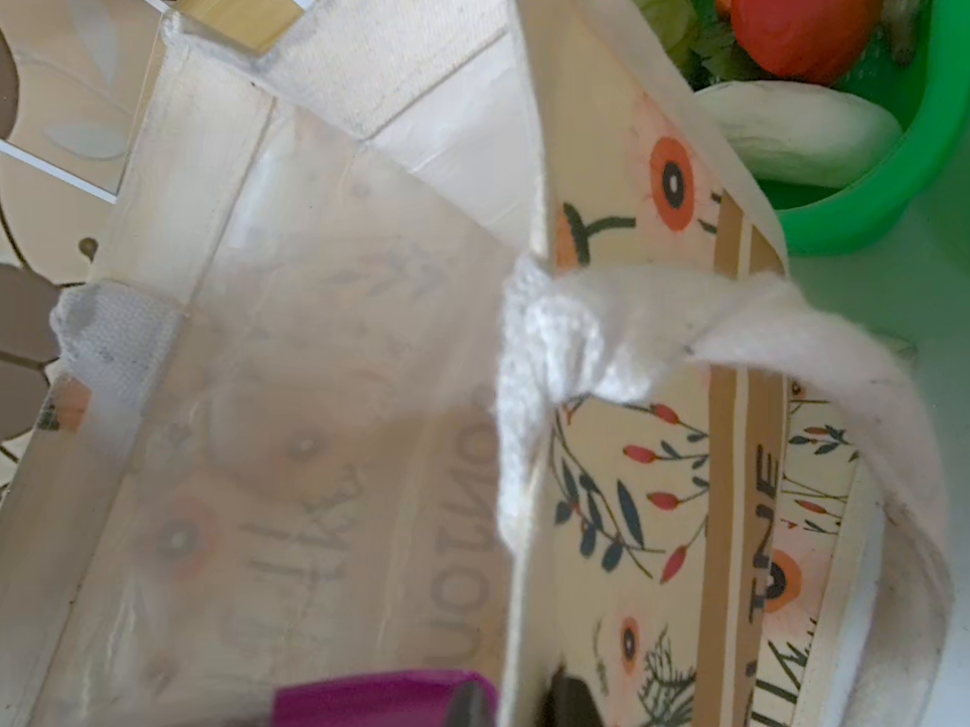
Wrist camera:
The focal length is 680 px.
The correct sideways move for the gripper to avoid the red vegetable is to the left.
Gripper direction (vertical, image) to get closer to the red vegetable: up.
